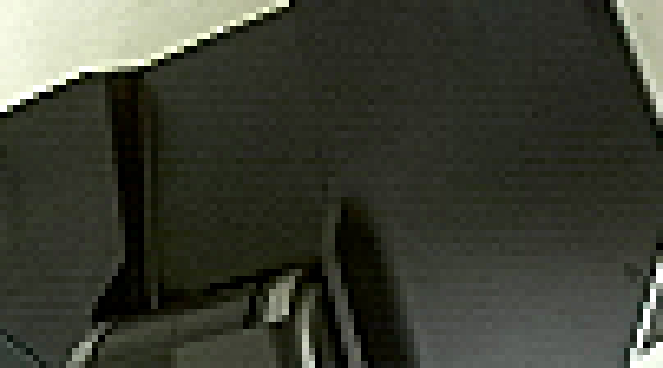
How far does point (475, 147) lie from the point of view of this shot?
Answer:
41.4 centimeters or so.
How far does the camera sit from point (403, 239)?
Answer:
Estimated at 41.2 centimeters.
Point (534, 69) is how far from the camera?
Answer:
41.1 centimeters or so.
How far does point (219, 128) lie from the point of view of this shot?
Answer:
It's 54.0 centimeters away.
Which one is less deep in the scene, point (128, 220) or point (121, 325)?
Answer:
Point (121, 325), I think.
